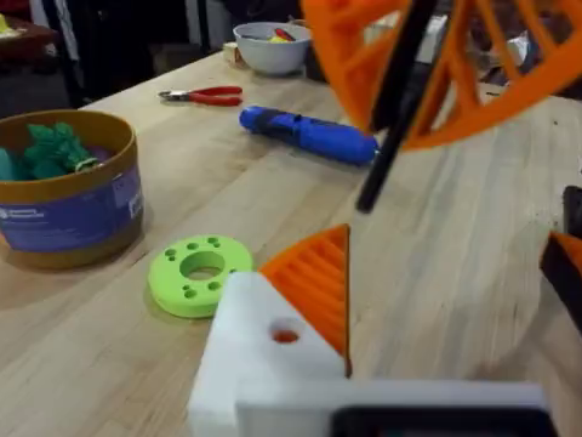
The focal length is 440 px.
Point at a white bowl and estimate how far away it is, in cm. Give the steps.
Position in the image: (273, 43)
Opposite edges: (238, 49), (307, 49)
Size in the image = 307 - 238 = 69 px
Real size ~ 12.6 cm
Distance = focal length * real size / size in the image = 440 * 12.6 / 69 = 80.3 cm
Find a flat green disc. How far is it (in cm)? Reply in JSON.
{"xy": [200, 273], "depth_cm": 39.8}
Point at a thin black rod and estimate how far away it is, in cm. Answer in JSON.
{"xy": [380, 172], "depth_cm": 12.7}
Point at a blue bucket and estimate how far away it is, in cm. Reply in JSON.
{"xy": [55, 196], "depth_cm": 34.0}
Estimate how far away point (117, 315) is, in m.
0.358
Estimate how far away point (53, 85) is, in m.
3.018
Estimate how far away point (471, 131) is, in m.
0.109
